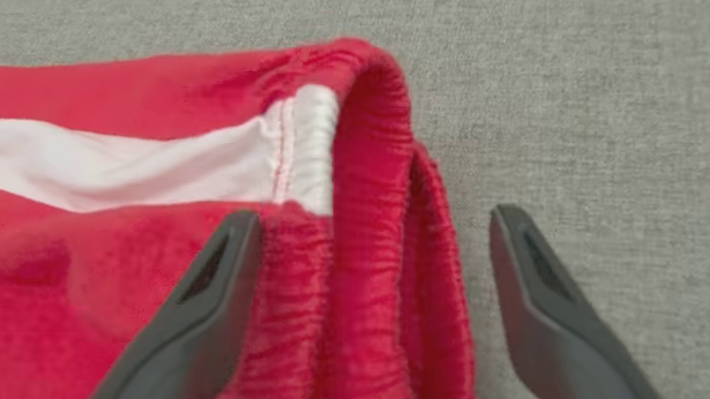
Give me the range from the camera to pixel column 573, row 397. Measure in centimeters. Close to 7.3 cm.
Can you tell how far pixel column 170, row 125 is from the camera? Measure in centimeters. Around 14.5 cm.
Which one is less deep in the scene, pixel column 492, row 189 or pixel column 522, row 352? Pixel column 522, row 352, I think.
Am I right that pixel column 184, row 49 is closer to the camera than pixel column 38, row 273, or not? No.
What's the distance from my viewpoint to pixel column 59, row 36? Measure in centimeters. 23.8 cm or so.
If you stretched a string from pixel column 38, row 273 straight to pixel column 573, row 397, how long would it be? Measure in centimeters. Just about 13.5 cm.
